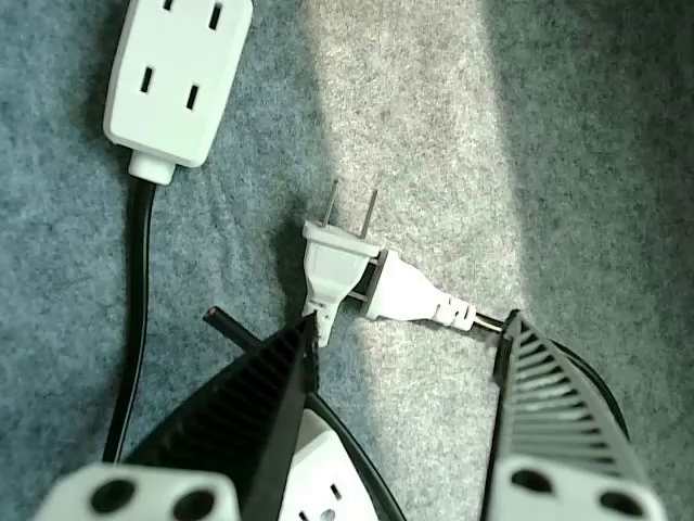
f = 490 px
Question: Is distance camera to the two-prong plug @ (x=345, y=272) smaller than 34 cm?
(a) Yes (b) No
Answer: a

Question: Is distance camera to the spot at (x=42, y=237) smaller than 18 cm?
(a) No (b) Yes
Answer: b

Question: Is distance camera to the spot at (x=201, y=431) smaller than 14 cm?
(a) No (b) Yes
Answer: b

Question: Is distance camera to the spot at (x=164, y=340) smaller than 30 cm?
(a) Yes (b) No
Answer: a

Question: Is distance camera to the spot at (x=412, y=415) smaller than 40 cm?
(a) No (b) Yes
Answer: b

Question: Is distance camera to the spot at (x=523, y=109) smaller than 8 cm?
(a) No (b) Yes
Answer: a

